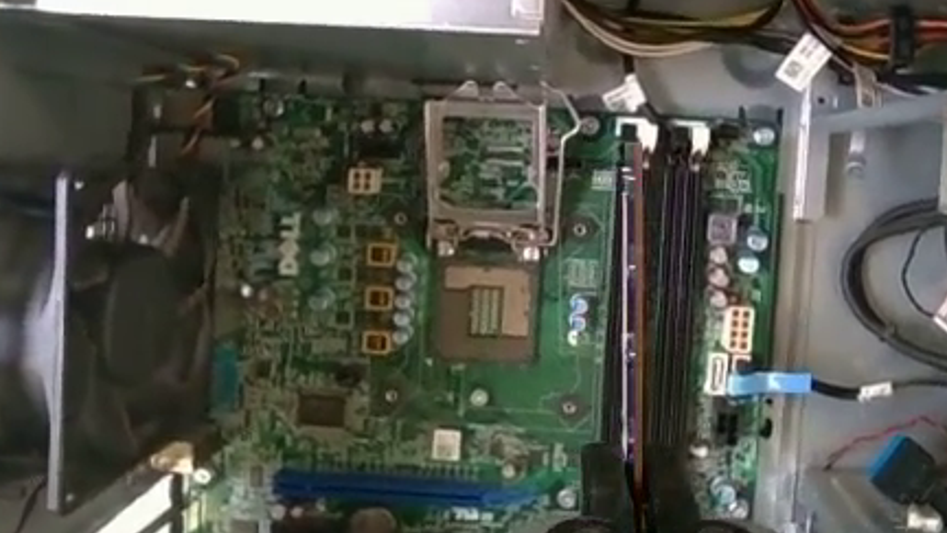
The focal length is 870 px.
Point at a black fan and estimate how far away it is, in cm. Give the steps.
Position in the image: (82, 277)
Edge pixels: (75, 504), (87, 181)
Apparent size = sqrt((87 - 75)^2 + (504 - 181)^2) = 323 px
Actual size ≈ 8.6 cm
Distance from the camera = focal length * actual size / apparent size = 870 * 8.6 / 323 = 23.2 cm
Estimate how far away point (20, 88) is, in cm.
23.1
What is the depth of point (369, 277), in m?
0.363
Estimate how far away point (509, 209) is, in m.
0.361
